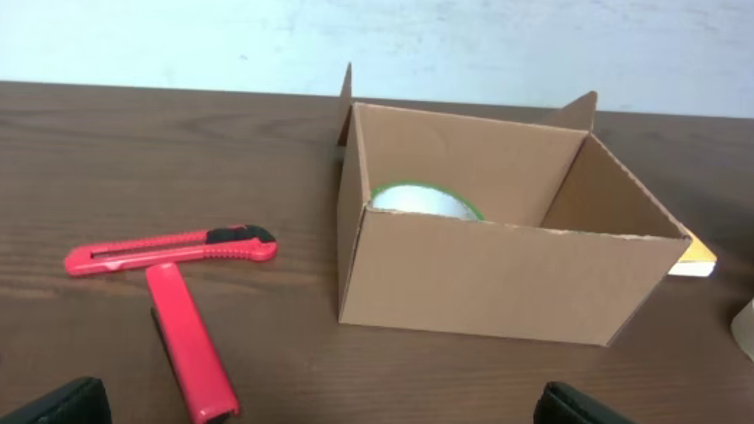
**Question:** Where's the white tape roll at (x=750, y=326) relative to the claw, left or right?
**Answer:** right

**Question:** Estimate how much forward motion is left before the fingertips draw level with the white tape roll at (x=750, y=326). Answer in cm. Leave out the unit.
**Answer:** 19.3

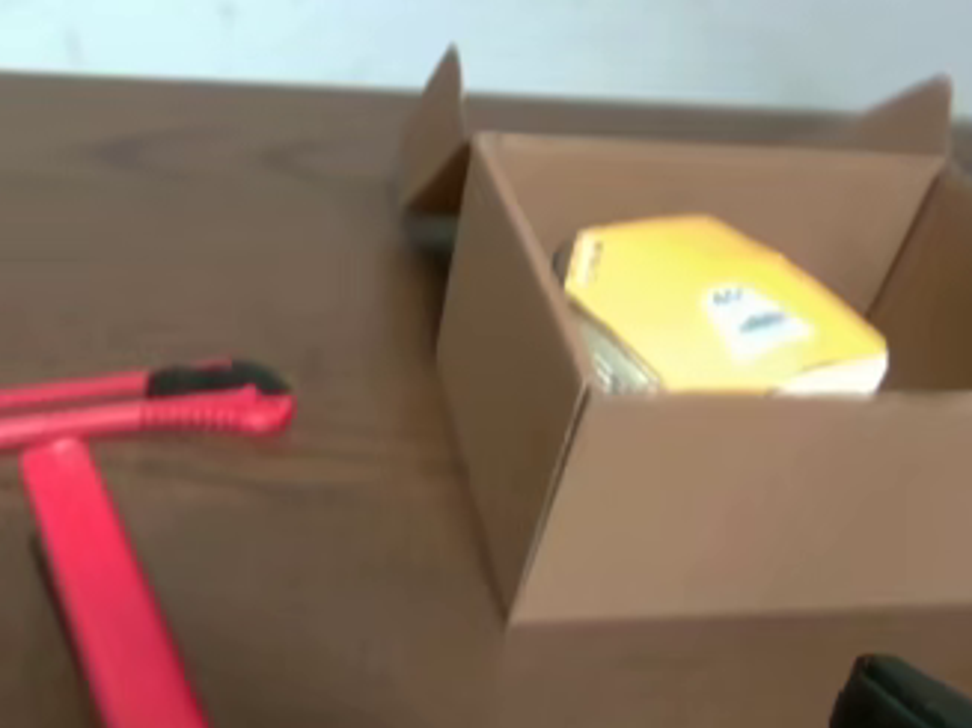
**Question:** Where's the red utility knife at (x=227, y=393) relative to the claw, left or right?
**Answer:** left

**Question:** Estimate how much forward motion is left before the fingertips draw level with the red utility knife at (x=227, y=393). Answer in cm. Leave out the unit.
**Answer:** 24.1

